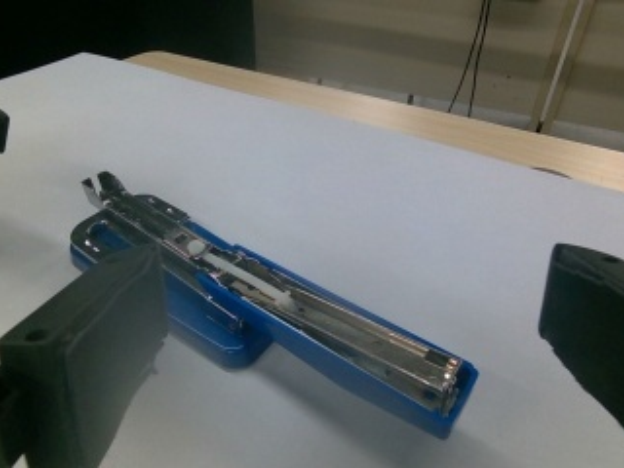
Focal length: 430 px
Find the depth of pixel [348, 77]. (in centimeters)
Approximately 151.8 centimeters.
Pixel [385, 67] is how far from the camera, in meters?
1.428 meters, roughly.
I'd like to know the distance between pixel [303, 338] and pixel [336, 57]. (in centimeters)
Estimated: 150.3 centimeters.
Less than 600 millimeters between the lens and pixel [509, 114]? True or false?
False.
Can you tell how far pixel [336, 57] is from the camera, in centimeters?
Approximately 149.9 centimeters.
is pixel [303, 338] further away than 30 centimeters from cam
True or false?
False.
